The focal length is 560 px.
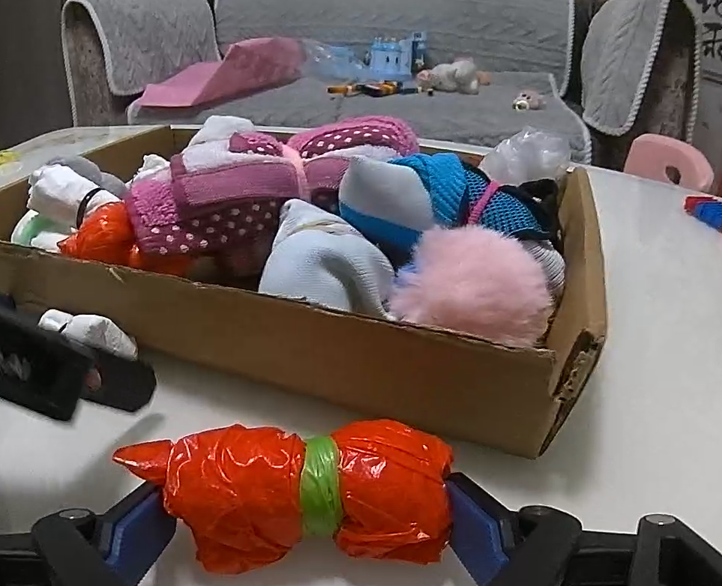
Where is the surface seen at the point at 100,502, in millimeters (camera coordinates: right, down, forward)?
(-81, 64, 151)

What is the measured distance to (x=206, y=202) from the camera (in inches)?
8.62

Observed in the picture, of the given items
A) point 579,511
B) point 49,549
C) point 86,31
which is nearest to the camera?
point 49,549

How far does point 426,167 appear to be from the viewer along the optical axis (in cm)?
21.0

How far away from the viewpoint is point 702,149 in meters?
1.174

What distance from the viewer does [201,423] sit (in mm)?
186

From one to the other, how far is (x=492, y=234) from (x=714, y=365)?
0.458ft

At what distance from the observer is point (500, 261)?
0.182 meters

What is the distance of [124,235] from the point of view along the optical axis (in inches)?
8.24

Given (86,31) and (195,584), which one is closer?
(195,584)

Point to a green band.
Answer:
[304, 494]

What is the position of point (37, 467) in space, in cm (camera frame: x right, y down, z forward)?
(-11.1, 5.8, 16.1)

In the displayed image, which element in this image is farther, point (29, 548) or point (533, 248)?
point (533, 248)

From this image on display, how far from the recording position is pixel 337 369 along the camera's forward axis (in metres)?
0.172

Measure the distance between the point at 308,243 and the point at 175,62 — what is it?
1.584 meters

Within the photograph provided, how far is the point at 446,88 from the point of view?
135.3 centimetres

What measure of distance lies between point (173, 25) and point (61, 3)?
75.4 cm

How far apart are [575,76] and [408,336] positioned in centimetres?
160.5
